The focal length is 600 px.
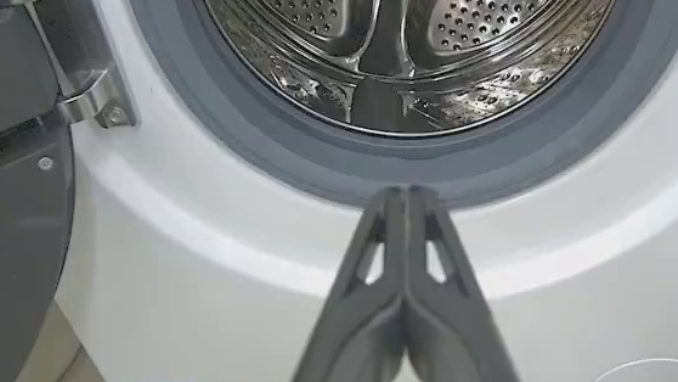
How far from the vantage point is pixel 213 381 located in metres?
0.57

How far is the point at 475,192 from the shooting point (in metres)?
0.43

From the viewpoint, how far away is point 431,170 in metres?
0.45

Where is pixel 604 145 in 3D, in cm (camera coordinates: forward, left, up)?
(40.1, -18.5, 3.1)

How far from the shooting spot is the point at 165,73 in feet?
1.30

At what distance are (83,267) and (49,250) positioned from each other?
0.10 meters

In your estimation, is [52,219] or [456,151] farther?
[456,151]

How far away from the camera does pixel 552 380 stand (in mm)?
532

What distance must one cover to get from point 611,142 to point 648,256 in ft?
0.32

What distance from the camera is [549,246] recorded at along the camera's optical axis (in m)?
0.46

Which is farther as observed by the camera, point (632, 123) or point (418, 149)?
point (418, 149)

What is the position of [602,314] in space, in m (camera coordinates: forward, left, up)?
(0.472, -0.214, -0.103)

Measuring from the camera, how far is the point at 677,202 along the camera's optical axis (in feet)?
1.33

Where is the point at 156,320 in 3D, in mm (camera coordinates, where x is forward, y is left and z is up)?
(518, 152, -108)

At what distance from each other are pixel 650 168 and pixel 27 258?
415 mm

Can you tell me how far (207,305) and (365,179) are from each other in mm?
172

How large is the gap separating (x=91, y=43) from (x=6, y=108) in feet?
0.23

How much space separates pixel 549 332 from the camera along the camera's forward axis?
1.609 feet

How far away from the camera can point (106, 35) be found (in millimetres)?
382

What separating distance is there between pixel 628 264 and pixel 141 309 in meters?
0.39

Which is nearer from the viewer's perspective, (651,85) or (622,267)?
(651,85)
